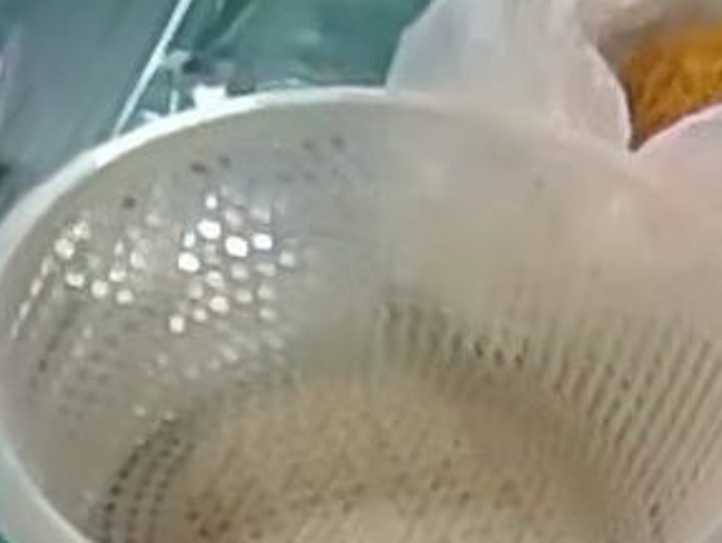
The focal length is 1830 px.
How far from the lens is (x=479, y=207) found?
718 millimetres

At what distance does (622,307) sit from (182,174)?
0.179 m

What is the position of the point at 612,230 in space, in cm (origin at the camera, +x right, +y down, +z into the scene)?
(9.8, -1.6, 70.9)

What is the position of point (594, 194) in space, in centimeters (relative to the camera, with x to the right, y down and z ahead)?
(9.0, -3.0, 70.8)

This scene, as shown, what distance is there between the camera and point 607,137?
70.7 centimetres

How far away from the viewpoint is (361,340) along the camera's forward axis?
74.1cm

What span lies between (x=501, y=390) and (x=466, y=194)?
0.082 metres

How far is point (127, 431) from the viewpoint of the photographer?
2.349 feet

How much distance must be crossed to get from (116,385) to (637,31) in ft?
1.040

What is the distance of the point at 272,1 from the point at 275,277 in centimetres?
27.0

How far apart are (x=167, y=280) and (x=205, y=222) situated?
0.027 meters

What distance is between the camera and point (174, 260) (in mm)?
714

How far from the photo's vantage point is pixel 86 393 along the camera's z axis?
0.708 metres

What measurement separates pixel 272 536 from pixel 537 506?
0.330ft

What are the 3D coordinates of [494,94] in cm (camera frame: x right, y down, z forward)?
(5.2, -6.9, 71.9)

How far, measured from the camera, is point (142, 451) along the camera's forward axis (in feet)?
2.349

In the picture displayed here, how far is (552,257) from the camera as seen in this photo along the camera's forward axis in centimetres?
72.0

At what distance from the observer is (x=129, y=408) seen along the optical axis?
0.716 metres
